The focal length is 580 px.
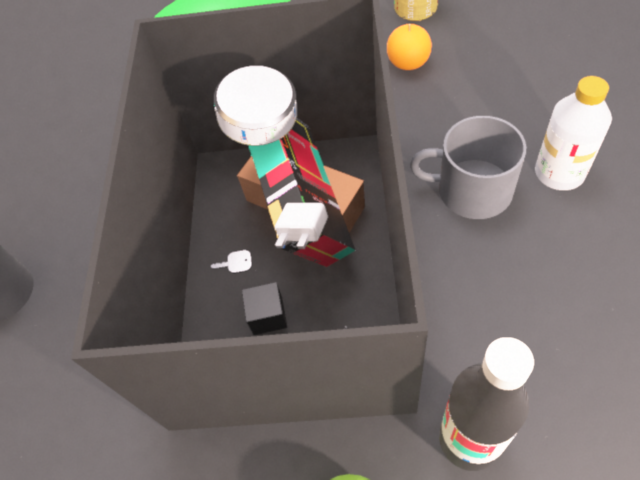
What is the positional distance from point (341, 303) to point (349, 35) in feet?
0.98

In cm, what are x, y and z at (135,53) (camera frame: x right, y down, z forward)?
(-19.0, -19.2, 60.1)

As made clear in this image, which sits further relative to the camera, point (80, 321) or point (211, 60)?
point (211, 60)

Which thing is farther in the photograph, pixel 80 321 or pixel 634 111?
pixel 634 111

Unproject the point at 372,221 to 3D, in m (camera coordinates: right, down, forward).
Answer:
(0.065, -0.023, 0.719)

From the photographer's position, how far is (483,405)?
426 mm

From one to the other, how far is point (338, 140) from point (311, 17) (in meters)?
0.20

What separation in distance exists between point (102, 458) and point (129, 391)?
161 millimetres

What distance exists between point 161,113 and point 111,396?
1.053 ft

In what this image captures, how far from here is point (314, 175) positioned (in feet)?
2.13

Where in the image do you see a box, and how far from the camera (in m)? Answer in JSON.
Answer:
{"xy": [302, 183], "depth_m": 0.607}

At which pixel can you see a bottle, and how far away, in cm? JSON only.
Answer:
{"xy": [487, 406], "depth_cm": 42.4}

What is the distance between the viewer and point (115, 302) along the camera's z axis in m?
0.50

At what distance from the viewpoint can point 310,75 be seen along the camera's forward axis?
695 millimetres

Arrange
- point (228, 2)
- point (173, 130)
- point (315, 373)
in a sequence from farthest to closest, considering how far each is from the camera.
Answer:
point (228, 2) > point (173, 130) > point (315, 373)

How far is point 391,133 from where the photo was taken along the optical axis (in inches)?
19.92

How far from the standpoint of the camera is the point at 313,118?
75.8 cm

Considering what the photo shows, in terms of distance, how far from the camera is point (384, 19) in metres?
0.91

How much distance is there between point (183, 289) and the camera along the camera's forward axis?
68.8 centimetres
